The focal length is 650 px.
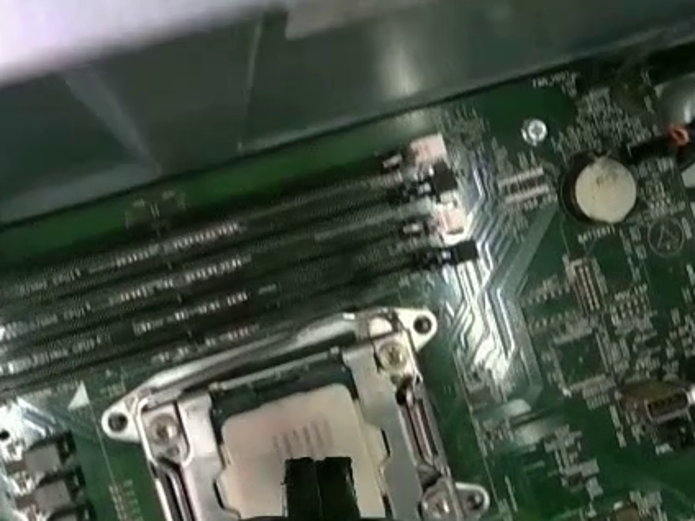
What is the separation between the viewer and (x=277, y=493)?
18.9cm

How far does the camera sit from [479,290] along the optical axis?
0.208 metres

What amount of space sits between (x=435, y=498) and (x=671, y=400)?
7.6 cm

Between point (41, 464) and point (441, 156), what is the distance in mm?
143

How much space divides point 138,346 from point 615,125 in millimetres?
165

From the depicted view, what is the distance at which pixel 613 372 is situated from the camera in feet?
0.714

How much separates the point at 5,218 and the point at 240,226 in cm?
6.8

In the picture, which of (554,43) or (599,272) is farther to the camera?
(599,272)

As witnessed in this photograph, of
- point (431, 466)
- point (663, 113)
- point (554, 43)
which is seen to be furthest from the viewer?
point (663, 113)

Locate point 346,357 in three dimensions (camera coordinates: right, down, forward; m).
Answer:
(-0.001, 0.028, 0.193)

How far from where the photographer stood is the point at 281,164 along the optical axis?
19.4cm

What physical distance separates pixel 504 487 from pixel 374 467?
1.76 inches

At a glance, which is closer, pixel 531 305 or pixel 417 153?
pixel 417 153

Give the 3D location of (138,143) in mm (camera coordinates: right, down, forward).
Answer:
(-44, -25, 133)

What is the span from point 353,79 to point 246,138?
0.127 ft

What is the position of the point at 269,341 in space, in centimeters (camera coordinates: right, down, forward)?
(-2.3, 2.4, 19.3)

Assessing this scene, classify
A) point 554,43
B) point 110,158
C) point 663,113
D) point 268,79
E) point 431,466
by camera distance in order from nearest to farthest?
point 268,79, point 110,158, point 554,43, point 431,466, point 663,113

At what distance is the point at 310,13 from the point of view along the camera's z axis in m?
0.086

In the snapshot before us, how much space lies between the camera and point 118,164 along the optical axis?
0.150 metres

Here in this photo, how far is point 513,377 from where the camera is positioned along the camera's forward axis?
0.211 m

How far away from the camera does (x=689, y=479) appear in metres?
0.223

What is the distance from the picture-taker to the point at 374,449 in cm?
19.5

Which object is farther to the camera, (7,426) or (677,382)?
(677,382)
